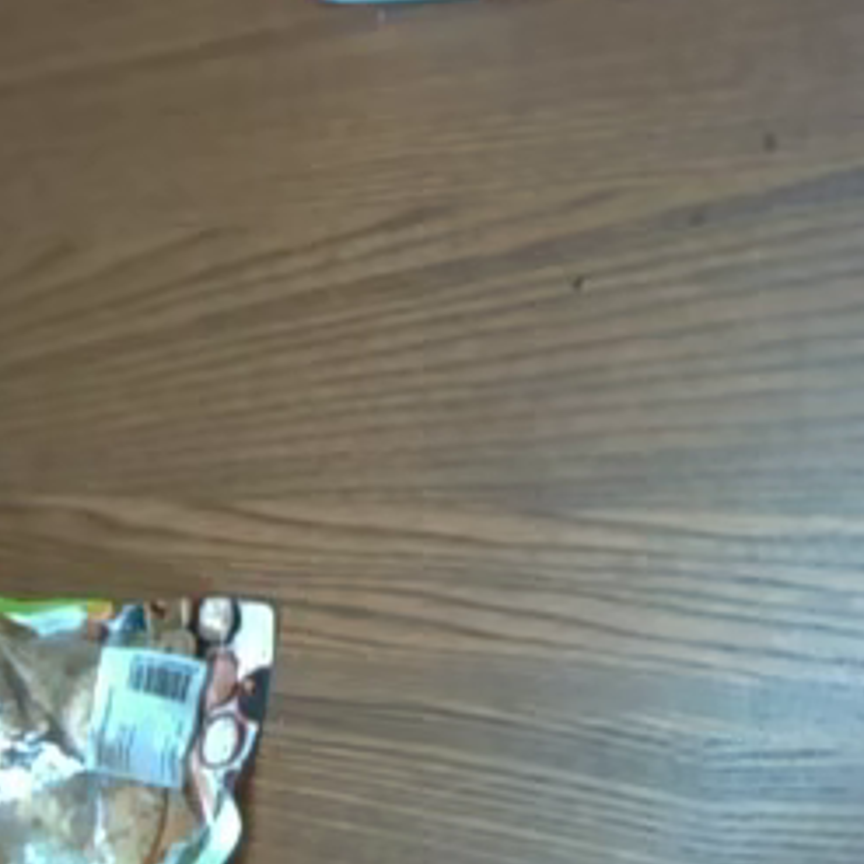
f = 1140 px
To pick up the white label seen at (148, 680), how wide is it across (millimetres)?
roughly 41mm
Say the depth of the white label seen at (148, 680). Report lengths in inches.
17.5in.
